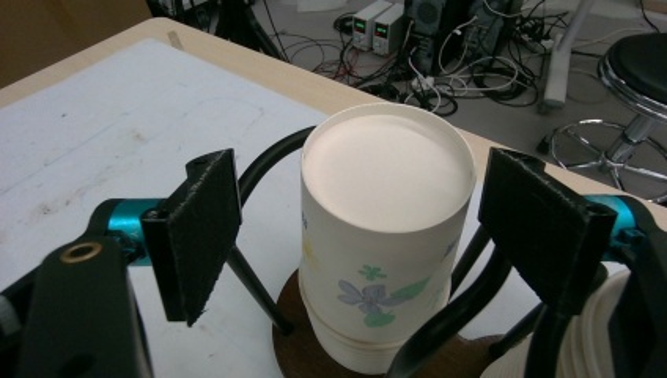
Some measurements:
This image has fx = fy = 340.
From where the picture was taken, the surface at (579, 148) is about 1.11 m away.
Measured in 3D, the distance from the surface at (68, 164) to the surface at (356, 268) is 0.33 m.
Relative to the camera, the surface at (321, 57) sits at a depth of 1.68 m.
From where the picture was taken, the surface at (315, 24) is about 1.90 m away.
Along the camera's viewing axis, the surface at (68, 164) is 0.31 m out.
How much farther the surface at (18, 183) is than the surface at (356, 268) from the camera: 0.20 m.
